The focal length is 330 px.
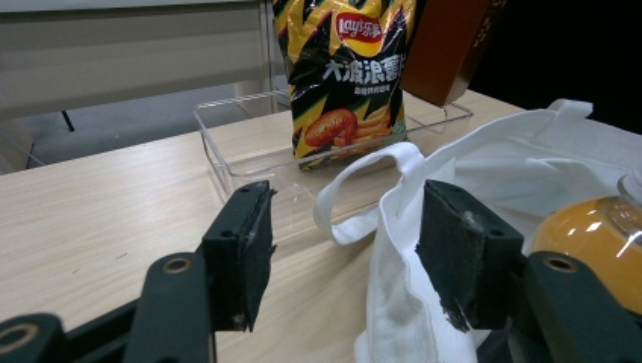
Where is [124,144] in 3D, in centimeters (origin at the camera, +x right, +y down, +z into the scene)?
(-99.0, -18.7, 164.9)

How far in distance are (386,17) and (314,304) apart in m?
0.275

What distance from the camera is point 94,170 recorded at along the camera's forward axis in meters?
0.376

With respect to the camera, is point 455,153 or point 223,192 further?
point 223,192

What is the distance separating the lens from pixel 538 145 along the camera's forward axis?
0.271m

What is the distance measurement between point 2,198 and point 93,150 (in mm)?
1501

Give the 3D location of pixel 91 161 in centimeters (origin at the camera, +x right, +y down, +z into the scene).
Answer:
(-27.5, -2.5, 39.2)

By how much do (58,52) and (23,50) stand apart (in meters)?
0.091

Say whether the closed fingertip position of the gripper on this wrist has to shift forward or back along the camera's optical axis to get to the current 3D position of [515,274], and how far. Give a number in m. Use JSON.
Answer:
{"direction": "back", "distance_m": 0.044}

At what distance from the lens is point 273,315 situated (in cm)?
23.2

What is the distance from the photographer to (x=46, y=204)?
0.325 metres

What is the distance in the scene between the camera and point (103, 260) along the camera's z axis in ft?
0.882

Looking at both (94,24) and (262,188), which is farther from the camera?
(94,24)

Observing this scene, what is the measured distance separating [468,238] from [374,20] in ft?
0.968

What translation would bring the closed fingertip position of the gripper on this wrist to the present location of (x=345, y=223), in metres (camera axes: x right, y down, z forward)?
(0.012, 0.029, 0.178)

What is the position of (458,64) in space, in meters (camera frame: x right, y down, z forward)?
(0.120, -0.103, 0.287)

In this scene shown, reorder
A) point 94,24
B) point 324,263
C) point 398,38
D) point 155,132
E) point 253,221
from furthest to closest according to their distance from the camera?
point 155,132
point 94,24
point 398,38
point 324,263
point 253,221

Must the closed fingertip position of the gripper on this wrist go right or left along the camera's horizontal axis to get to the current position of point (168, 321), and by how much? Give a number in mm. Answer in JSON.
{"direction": "left", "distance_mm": 34}

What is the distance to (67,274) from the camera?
0.257 m

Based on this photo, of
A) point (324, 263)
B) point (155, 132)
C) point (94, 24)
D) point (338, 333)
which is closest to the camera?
point (338, 333)

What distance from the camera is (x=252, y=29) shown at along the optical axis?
1.472 metres

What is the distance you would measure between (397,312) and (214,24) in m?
1.514

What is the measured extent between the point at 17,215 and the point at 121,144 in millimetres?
1532

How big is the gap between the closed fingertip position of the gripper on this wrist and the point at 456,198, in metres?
0.037

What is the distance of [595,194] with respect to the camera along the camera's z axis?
254 millimetres

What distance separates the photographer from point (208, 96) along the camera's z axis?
221.3 cm

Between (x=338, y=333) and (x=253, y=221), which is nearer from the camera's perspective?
(x=253, y=221)
